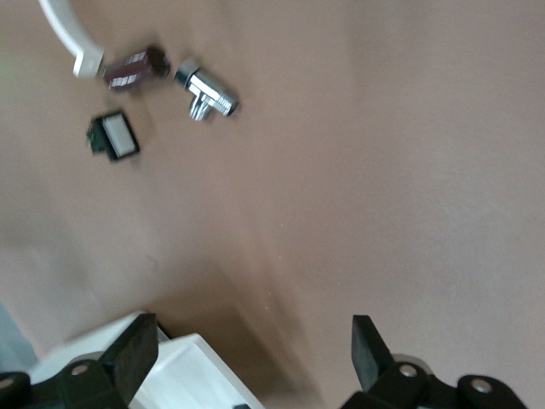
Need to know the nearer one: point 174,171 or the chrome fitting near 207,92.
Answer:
The chrome fitting near 207,92
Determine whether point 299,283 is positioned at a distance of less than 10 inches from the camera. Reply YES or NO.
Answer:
NO
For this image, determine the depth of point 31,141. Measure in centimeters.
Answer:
43.9 centimeters
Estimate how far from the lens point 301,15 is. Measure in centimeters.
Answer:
25.2 centimeters
